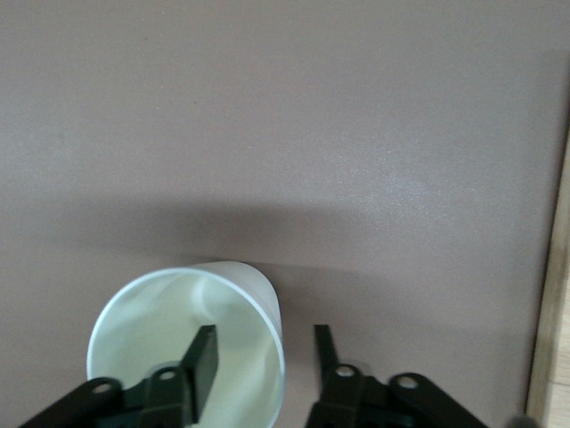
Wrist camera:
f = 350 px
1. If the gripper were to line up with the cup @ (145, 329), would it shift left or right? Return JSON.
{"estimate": "left"}
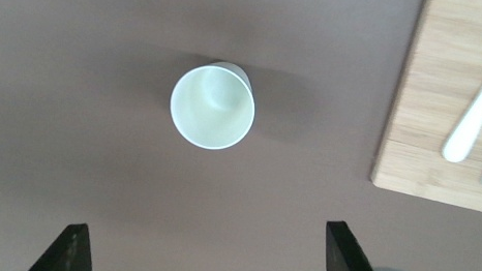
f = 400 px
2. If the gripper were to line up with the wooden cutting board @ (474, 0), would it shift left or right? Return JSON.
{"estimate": "right"}
